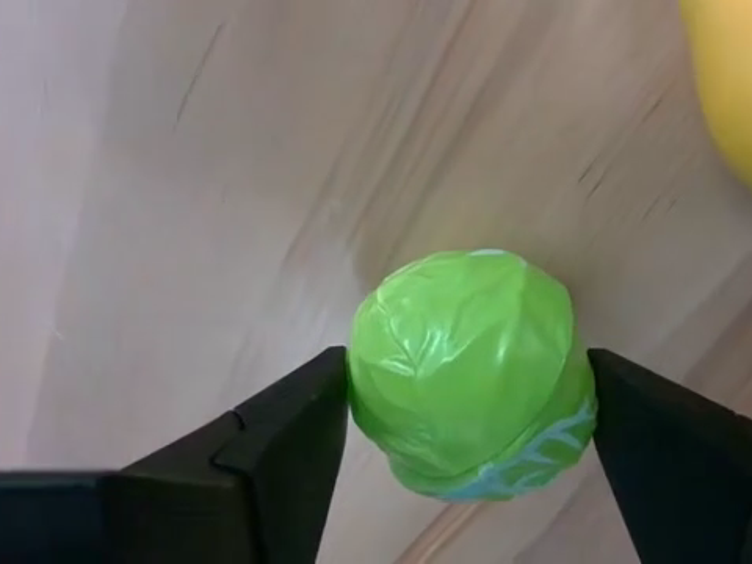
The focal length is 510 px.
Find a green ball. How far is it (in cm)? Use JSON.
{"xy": [466, 373], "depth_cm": 8.1}
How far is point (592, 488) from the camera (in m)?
0.146
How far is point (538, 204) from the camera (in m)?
0.105
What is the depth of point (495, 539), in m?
0.160
